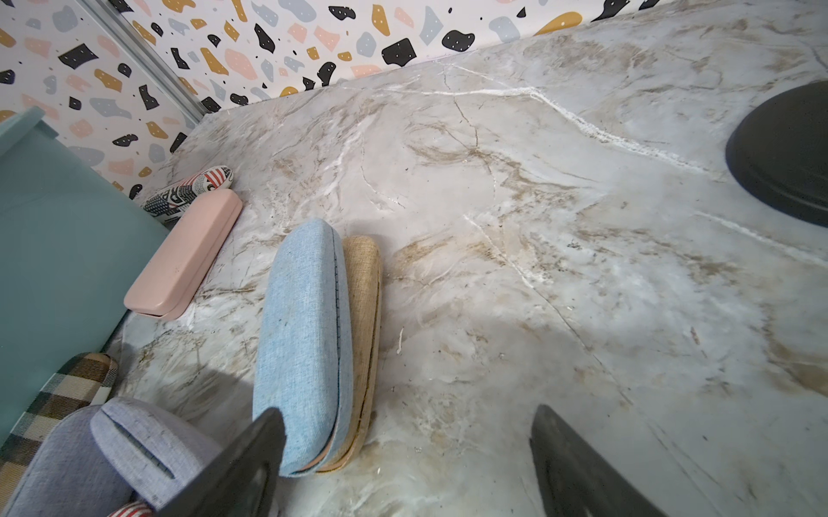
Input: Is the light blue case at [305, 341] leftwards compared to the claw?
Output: Yes
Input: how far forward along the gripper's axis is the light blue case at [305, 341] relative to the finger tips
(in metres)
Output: 0.064 m in the pointing direction.
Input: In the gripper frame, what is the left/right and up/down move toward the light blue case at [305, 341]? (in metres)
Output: Move the gripper 0.059 m to the left and 0.025 m down.
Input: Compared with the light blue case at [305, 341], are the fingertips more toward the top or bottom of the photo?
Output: The fingertips are closer to the bottom edge than the light blue case at [305, 341].
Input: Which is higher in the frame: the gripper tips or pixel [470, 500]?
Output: The gripper tips are higher in the frame.
